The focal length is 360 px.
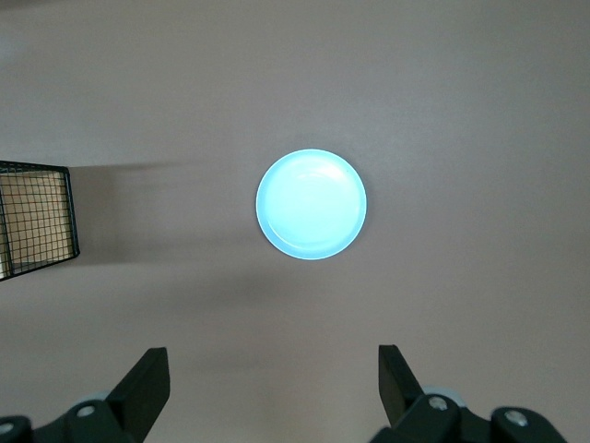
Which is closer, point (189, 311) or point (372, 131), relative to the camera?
point (372, 131)

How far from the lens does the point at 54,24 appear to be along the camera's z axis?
587mm

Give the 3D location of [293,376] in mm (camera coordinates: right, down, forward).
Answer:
(-7, 279, 648)

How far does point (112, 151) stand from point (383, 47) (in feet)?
1.606

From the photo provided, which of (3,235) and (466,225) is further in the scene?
(466,225)

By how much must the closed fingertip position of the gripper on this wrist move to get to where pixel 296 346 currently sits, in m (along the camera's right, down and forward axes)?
(0.009, 0.163, 0.478)

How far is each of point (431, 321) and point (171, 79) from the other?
0.612m

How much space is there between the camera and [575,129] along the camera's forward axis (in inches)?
23.16

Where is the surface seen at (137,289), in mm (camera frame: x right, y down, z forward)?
(-285, 119, 635)

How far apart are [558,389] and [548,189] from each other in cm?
36.4

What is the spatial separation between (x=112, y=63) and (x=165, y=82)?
0.094 metres

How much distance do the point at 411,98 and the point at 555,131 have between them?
0.247 m

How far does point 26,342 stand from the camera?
25.65 inches

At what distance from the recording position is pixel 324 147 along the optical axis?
0.602 m

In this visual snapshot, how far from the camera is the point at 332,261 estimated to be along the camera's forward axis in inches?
24.54

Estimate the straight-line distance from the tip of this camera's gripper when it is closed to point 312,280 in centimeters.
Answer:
46.7

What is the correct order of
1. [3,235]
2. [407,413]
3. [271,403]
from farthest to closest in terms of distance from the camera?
[271,403] > [3,235] > [407,413]

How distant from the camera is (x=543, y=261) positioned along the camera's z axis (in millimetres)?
615

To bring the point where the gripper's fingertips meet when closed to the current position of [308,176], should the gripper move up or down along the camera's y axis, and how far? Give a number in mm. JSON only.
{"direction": "up", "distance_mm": 138}

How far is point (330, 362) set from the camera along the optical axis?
2.112 ft

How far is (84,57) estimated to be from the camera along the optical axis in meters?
0.592

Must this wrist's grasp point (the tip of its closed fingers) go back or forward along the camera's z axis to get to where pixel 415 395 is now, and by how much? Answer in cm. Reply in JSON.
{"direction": "back", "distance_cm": 5.1}

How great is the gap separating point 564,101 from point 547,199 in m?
0.164

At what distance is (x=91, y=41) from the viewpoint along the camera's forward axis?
589 millimetres

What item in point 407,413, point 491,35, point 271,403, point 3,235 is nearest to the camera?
point 407,413

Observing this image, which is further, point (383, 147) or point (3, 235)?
point (383, 147)

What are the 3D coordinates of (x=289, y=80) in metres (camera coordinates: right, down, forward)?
(-0.012, -0.235, 0.590)
